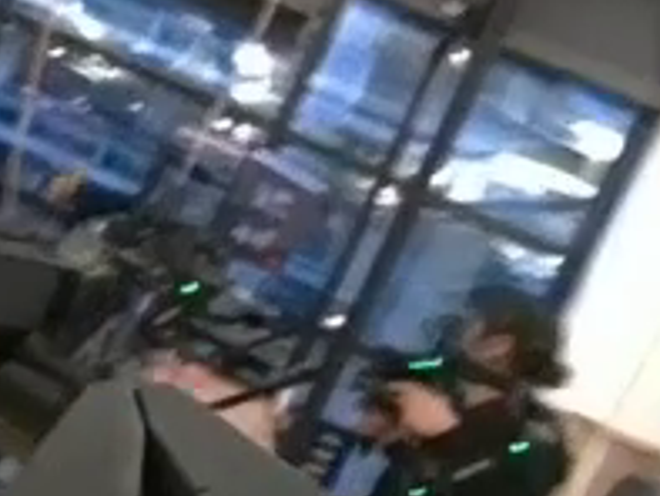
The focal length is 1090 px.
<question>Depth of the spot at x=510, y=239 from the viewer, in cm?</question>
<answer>About 376.5cm.</answer>
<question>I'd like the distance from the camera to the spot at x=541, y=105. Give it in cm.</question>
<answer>About 374.5cm.</answer>
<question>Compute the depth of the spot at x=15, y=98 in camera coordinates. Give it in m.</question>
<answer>About 3.600m.</answer>
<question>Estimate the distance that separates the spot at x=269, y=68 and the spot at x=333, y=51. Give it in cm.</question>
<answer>About 20.7cm.</answer>
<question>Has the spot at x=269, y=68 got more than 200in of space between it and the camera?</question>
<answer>No.</answer>
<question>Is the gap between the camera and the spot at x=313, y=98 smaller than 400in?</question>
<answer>Yes.</answer>
